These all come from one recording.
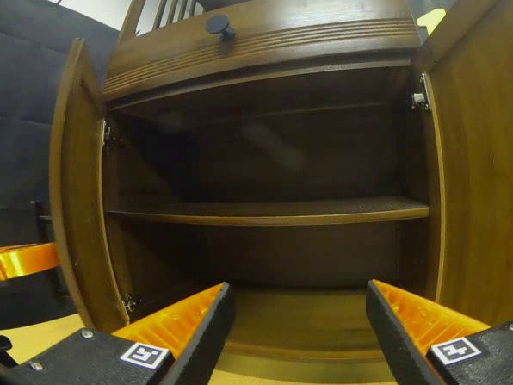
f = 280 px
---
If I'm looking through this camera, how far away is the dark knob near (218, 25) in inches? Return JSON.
{"estimate_in": 13.1}
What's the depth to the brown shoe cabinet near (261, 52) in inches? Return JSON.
{"estimate_in": 13.6}
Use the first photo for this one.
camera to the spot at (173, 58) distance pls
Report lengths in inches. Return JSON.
{"estimate_in": 15.9}
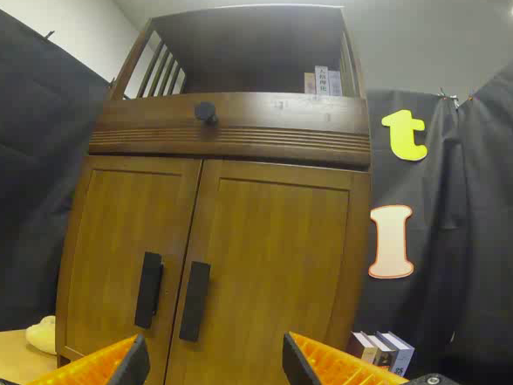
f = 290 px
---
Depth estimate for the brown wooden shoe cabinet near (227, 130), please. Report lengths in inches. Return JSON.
{"estimate_in": 19.4}
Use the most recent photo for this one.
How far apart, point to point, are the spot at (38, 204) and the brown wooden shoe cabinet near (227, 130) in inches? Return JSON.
{"estimate_in": 45.4}
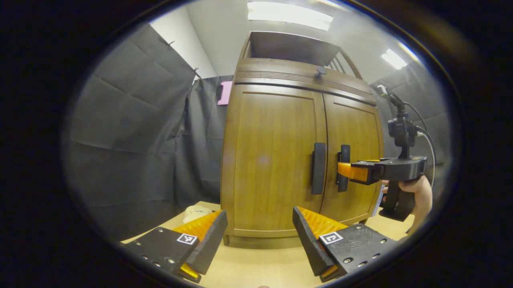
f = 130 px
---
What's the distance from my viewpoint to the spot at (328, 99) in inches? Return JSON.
{"estimate_in": 12.2}
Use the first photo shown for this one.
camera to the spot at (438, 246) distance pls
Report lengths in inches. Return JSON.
{"estimate_in": 10.7}
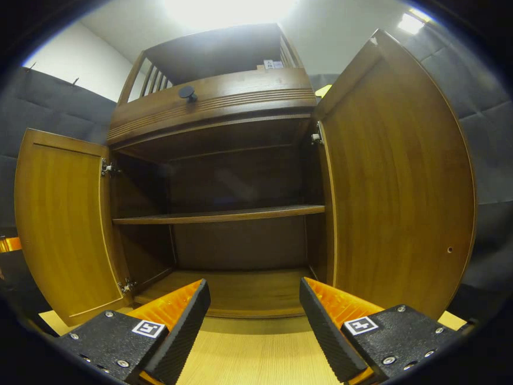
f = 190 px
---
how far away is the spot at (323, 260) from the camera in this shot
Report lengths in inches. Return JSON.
{"estimate_in": 15.9}
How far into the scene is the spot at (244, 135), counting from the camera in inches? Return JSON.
{"estimate_in": 19.0}
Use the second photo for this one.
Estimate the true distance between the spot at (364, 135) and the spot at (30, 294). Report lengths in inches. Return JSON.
{"estimate_in": 57.6}
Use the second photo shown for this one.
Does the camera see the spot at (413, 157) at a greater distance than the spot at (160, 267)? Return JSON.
{"estimate": true}
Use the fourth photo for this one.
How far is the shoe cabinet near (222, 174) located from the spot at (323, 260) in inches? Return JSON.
{"estimate_in": 19.9}
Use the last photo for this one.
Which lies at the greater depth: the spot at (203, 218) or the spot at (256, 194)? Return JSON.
{"estimate": "spot at (256, 194)"}
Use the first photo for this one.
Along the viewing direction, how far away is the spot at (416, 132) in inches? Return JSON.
{"estimate_in": 13.4}
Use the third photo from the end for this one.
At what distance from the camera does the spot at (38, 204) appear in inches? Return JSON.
{"estimate_in": 41.1}
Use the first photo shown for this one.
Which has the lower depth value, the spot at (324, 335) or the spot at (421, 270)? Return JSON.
{"estimate": "spot at (421, 270)"}
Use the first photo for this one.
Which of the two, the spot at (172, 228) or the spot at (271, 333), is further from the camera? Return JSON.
{"estimate": "spot at (172, 228)"}
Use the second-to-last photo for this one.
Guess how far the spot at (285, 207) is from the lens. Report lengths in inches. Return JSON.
{"estimate_in": 11.1}
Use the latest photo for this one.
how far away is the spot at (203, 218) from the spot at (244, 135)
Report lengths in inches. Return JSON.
{"estimate_in": 10.7}
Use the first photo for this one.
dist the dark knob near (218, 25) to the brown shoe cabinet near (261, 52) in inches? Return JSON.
{"estimate_in": 3.3}
